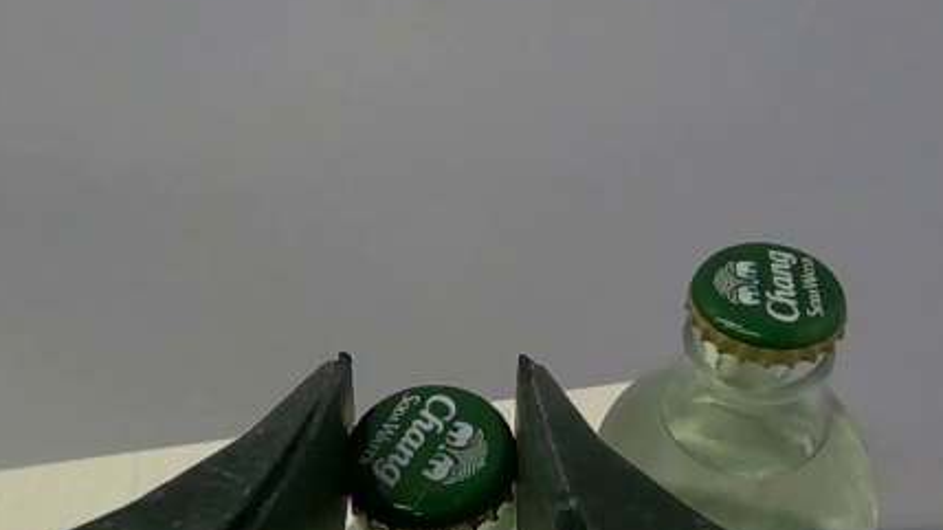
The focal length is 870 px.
**What's the along-axis gap between the gripper tips and the green Chang cap at pixel column 766, row 302?**
1.3 centimeters

**what's the side-to-side gap from the fingers to the green bottle at pixel column 741, row 429**
right: 5.8 centimeters

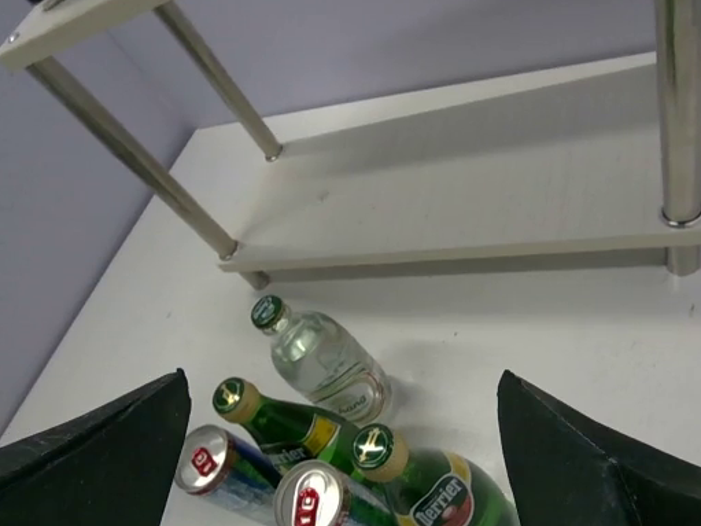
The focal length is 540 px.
**What's the along-axis gap between the gripper tips and the can at pixel column 328, row 514?**
3.6 centimeters

**what's the side-to-side gap from the fingers to the green bottle at pixel column 450, row 508**
right: 5.7 centimeters

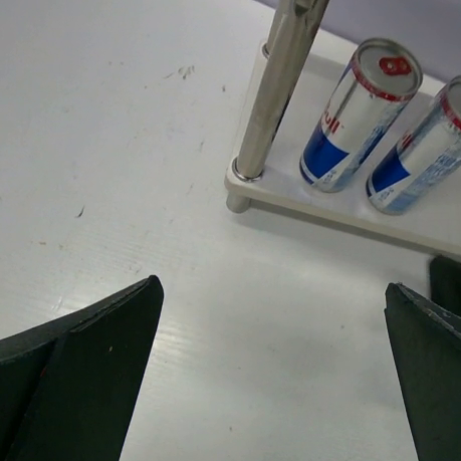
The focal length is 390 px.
**What's the along-axis gap between the gripper tips and the can at pixel column 382, row 77?**
17.3 centimeters

**what's the side-to-side gap from the fingers to the can at pixel column 382, row 77**
right: 6.7 centimeters

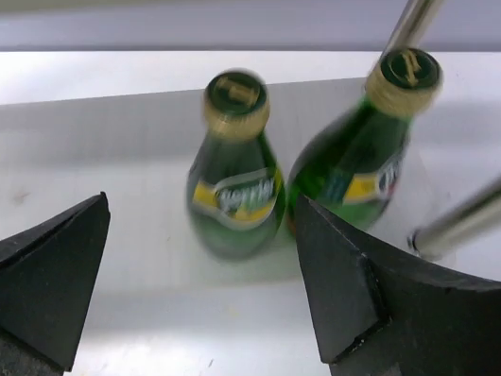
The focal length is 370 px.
**What's the along-axis gap between the gripper tips and the green bottle cap at pixel column 235, row 100?**
3.3 centimeters

**what's the side-to-side gap from the fingers to the green bottle cap at pixel column 235, row 100**
right: 1.4 centimeters

